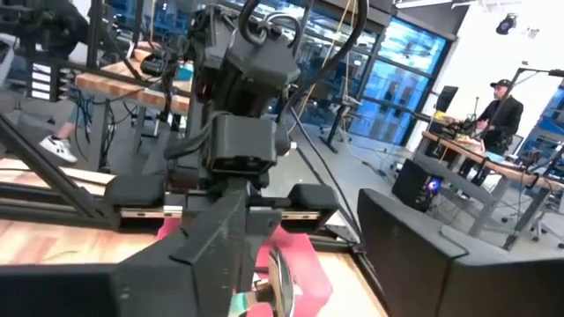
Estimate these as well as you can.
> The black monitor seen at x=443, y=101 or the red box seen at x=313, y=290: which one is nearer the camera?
The red box
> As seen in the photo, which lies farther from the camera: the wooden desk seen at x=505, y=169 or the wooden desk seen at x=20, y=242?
The wooden desk seen at x=505, y=169
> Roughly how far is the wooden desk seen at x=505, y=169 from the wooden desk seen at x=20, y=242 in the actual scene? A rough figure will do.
Approximately 338 centimeters
